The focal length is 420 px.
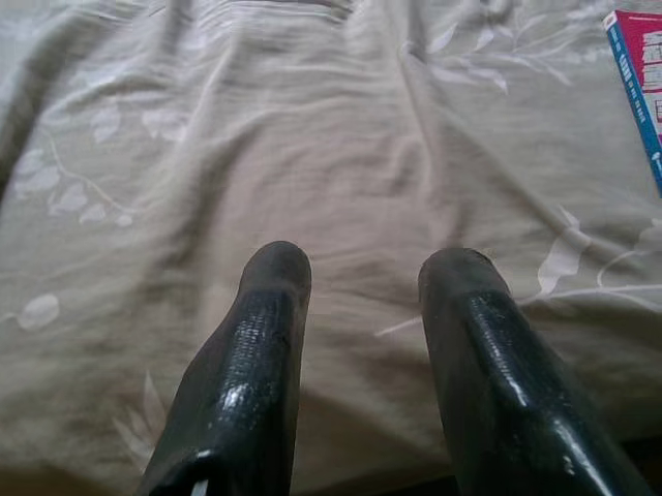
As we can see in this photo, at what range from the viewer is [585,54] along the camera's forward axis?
1.121 feet

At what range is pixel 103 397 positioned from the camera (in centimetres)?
20.2

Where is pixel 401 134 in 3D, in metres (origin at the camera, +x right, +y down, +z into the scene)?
(0.047, -0.077, 0.287)

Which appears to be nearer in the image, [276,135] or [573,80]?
[276,135]

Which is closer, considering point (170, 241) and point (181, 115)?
point (170, 241)

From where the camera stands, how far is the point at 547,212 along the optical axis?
25.6cm

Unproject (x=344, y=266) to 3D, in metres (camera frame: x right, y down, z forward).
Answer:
(0.006, 0.011, 0.237)

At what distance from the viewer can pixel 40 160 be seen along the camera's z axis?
26.9cm

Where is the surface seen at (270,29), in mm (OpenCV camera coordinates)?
(-52, -179, 341)

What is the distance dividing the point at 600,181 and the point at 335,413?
223 mm

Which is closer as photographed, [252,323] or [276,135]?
[252,323]

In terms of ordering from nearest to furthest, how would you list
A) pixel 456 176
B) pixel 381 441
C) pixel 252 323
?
pixel 252 323 < pixel 381 441 < pixel 456 176

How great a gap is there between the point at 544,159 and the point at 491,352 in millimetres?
257

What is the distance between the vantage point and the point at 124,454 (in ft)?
0.652

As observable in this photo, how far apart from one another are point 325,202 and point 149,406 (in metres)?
0.147

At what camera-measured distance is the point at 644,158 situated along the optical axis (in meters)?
0.282

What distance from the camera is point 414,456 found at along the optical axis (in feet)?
0.721

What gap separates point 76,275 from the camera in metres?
0.229

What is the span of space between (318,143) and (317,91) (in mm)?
51

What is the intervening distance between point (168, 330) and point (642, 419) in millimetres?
271

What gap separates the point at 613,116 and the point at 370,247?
0.217 metres

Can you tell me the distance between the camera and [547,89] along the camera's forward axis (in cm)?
31.8

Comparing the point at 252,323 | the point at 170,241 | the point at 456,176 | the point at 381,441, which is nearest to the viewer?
the point at 252,323
